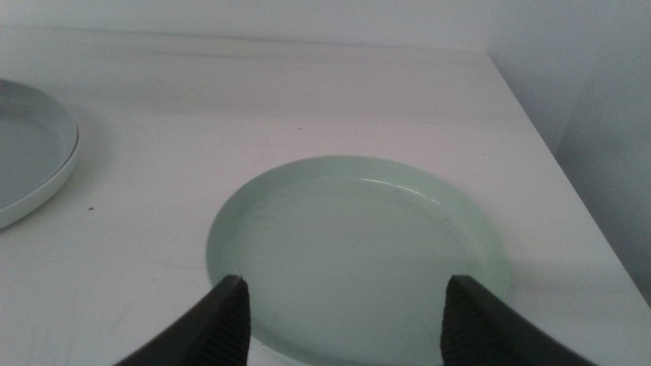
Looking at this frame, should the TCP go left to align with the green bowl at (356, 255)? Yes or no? No.
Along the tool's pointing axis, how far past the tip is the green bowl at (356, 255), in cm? 17.1 centimetres.
